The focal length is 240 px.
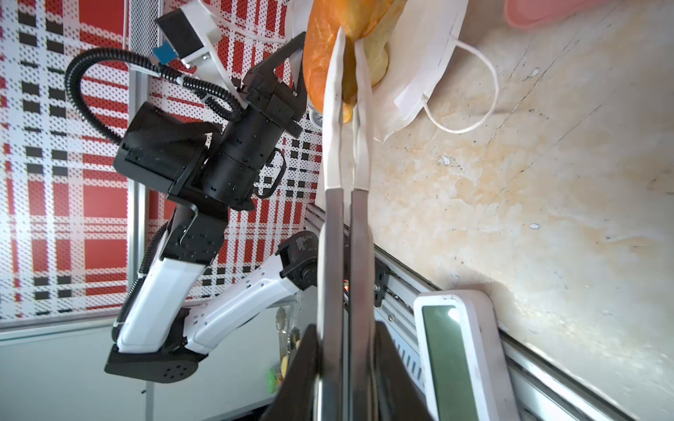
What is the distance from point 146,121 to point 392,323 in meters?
0.39

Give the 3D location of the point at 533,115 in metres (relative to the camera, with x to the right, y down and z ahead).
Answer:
(0.189, -0.084, 0.232)

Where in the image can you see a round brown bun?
(325,54)

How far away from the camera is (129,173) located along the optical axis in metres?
0.23

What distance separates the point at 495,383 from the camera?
0.714 ft

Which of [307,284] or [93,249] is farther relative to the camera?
[93,249]

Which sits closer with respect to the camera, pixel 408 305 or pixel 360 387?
pixel 360 387

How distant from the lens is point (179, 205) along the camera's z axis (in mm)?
271

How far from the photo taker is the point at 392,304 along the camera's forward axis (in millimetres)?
383

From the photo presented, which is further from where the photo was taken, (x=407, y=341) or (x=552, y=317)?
(x=407, y=341)

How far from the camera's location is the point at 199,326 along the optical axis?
367mm

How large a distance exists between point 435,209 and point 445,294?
113 millimetres

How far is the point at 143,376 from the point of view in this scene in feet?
1.09

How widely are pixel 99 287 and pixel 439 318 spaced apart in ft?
2.39

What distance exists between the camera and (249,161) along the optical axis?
26.6 centimetres

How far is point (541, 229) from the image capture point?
0.22 m

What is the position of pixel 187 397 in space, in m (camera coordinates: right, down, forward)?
(-0.477, 0.557, 0.733)

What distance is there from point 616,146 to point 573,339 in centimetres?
15.0
